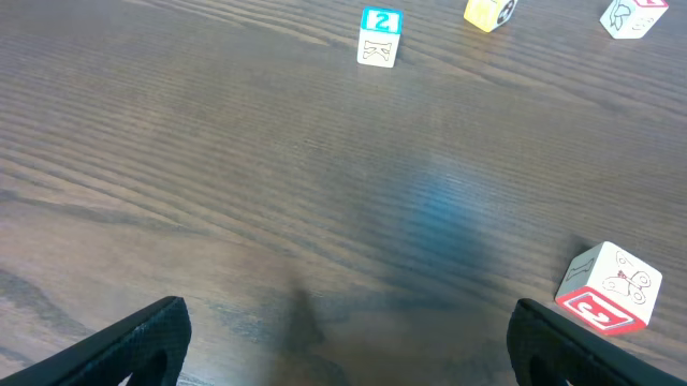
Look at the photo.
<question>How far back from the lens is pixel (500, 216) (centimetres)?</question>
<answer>21.5 centimetres.</answer>
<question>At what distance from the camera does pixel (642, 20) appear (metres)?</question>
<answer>Looks like 0.302 metres.</answer>
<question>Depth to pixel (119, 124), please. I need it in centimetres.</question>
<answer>Somewhere near 23.2 centimetres.</answer>
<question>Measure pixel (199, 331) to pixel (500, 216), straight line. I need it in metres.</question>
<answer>About 0.182 metres apart.</answer>
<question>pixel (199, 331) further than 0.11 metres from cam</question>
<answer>yes</answer>
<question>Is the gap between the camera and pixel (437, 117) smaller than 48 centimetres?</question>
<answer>yes</answer>
